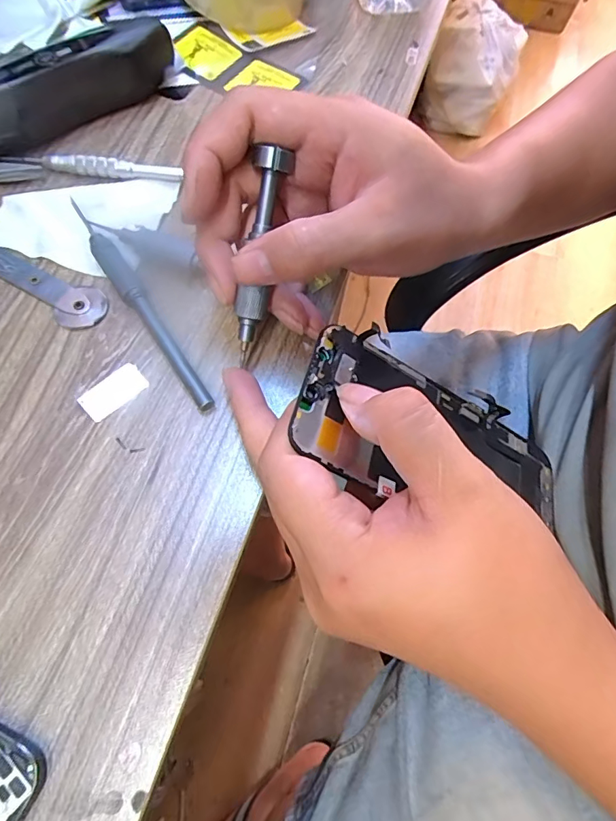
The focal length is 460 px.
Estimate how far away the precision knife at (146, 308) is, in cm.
24.4
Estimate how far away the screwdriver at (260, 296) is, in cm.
20.9
